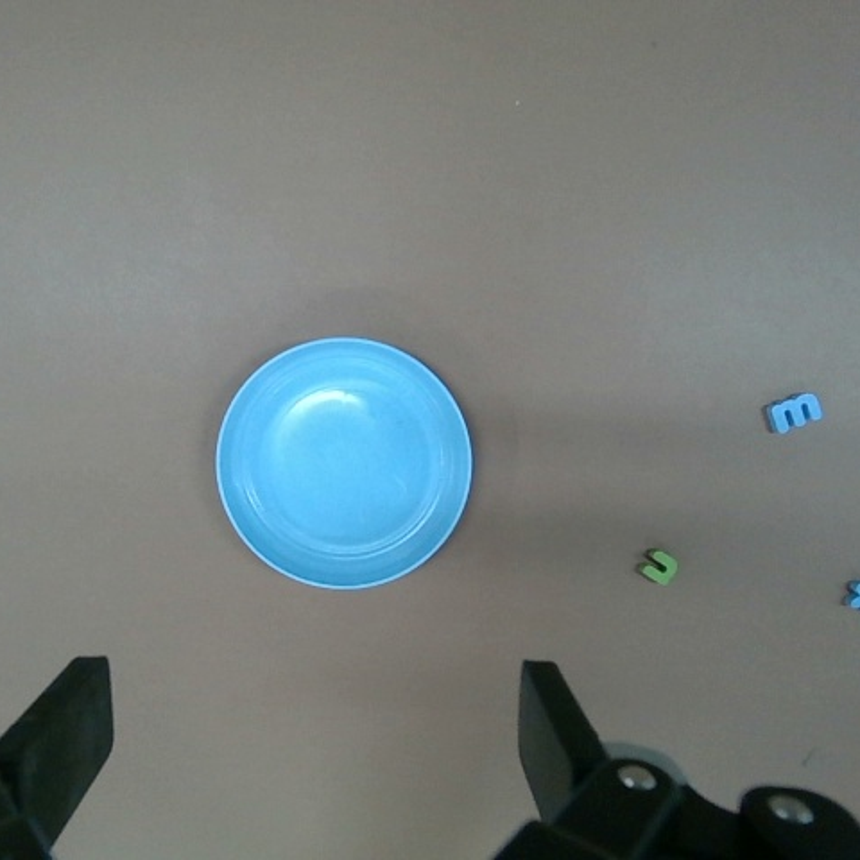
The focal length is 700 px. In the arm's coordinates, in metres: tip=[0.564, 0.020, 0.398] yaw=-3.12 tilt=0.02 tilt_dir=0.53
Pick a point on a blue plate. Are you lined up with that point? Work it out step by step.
Blue plate: pixel (343, 443)
Where the gripper would land: (354, 467)
Error right in the image: about -0.009 m
Error up in the image: about 0.020 m
Image right, in the arm's axes = (cos(yaw), sin(yaw)) = (cos(-3.12), sin(-3.12)) = (-1.000, -0.022)
Image up, in the arm's axes = (-sin(yaw), cos(yaw)) = (0.022, -1.000)
Move = error right * image right + error up * image up = -0.009 * (-1.000, -0.022) + 0.020 * (0.022, -1.000) = (0.009, -0.020) m
Target = tip + move = (0.564, 0.020) + (0.009, -0.020) = (0.573, 0.000) m
Length of the move = sqrt(0.009^2 + (-0.020)^2) = 0.022 m
Lined up (within 0.02 m)? 0.022 >= 0.02, so no
